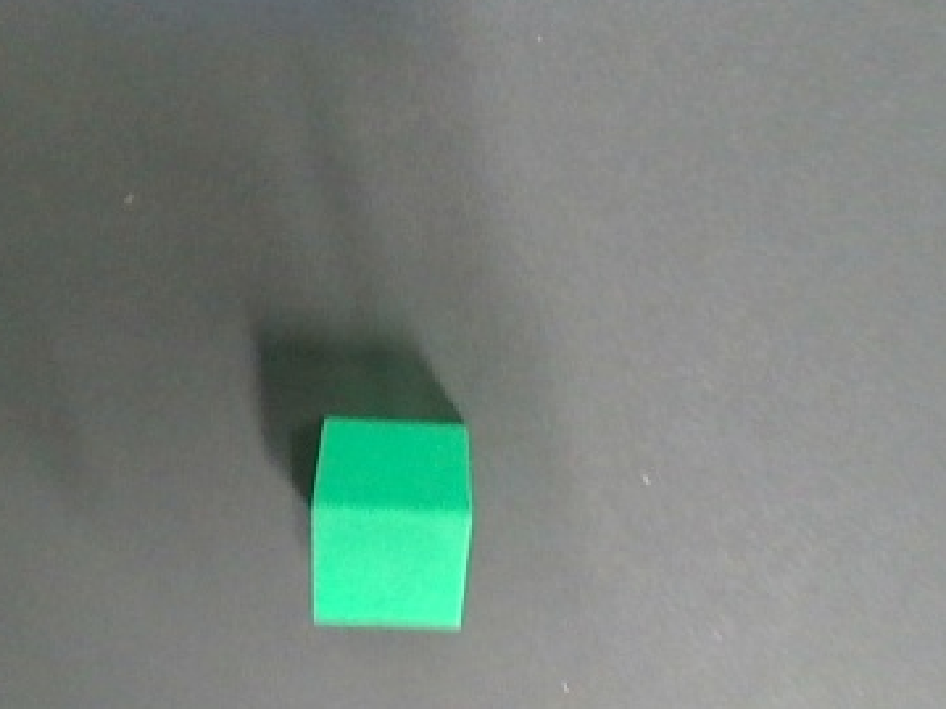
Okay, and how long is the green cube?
4.8 cm

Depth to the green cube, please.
22.6 cm

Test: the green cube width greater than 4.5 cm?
no

